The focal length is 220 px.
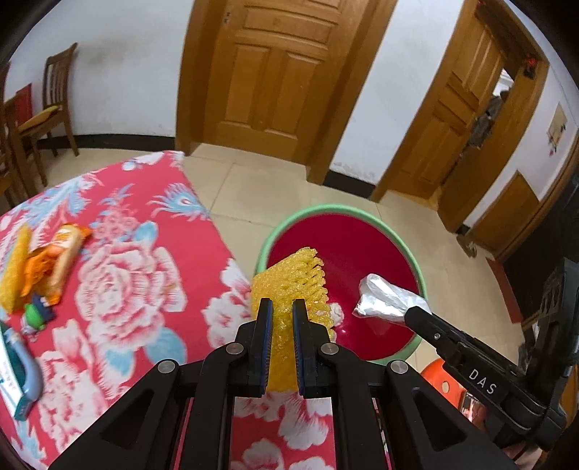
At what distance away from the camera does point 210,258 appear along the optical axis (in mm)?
211

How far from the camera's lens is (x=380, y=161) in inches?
48.52

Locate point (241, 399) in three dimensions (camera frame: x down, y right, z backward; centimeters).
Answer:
(11.3, -3.2, -13.7)

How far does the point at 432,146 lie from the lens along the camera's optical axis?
1.369m

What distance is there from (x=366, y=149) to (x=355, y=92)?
36.3 centimetres

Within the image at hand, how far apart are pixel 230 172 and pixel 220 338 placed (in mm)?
1241

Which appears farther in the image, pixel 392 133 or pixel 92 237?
pixel 392 133

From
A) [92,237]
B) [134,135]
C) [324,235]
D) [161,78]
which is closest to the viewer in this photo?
[92,237]

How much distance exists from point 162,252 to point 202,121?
56.19 inches

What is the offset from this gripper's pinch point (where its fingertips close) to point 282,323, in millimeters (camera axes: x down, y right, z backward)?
(6, -1, 13)

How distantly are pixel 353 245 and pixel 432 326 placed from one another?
10.07 inches

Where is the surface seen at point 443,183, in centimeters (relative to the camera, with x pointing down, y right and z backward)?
(-64.2, 159.3, -175.9)

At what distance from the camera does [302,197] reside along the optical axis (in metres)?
1.269

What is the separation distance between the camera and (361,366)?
0.210 feet

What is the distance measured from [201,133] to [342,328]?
1462mm

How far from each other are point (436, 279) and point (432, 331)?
4.322 ft

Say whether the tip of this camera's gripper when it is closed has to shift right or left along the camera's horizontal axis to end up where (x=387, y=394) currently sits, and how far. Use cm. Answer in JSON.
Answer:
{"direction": "right", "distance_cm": 3.4}

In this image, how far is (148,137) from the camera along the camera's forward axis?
1145 millimetres

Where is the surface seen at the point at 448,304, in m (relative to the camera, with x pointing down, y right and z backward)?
(0.341, 0.979, -1.043)

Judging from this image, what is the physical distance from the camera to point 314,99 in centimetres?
115.3

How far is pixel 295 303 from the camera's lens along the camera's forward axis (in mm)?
111

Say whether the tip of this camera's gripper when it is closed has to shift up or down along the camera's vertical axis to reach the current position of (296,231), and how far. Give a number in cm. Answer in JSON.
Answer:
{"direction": "up", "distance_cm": 5.9}

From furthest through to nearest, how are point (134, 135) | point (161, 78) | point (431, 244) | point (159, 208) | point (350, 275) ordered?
point (431, 244) > point (134, 135) > point (161, 78) > point (350, 275) > point (159, 208)

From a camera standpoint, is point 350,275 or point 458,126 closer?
point 350,275

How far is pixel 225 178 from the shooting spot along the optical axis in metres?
1.209

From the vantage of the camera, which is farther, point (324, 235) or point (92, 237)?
point (324, 235)

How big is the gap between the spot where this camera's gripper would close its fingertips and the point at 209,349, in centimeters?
7.8
